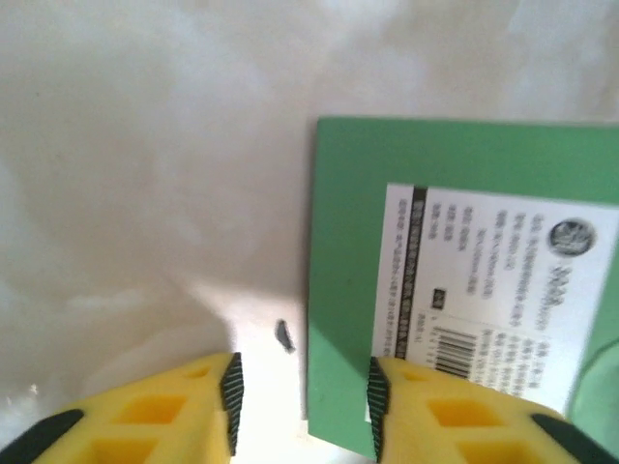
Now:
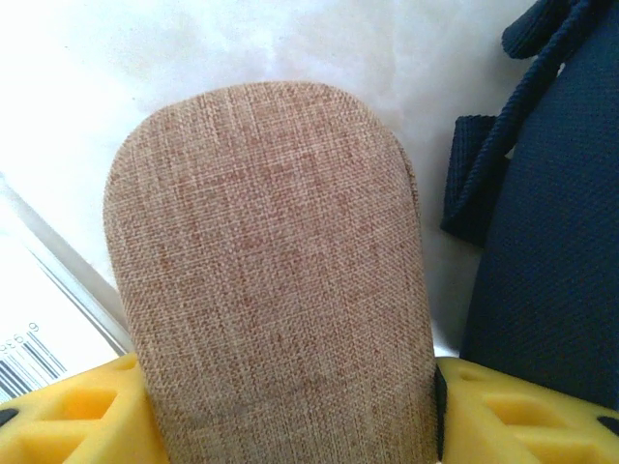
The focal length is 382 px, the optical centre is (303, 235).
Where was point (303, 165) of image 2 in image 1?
out of view
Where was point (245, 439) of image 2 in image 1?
out of view
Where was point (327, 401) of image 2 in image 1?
out of view
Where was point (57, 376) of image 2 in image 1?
out of view
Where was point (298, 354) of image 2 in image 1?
out of view
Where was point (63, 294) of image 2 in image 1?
out of view
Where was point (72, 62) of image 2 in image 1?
[302, 440]
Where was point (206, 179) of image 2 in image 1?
out of view
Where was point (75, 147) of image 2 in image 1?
out of view
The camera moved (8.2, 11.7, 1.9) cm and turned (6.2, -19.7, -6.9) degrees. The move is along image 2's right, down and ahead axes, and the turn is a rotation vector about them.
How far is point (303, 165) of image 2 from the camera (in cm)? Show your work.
Match in image 1: out of view, so can't triangulate
Depth ≈ 6.9 cm
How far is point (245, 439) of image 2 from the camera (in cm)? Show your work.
Match in image 1: out of view, so can't triangulate
Depth ≈ 6.9 cm
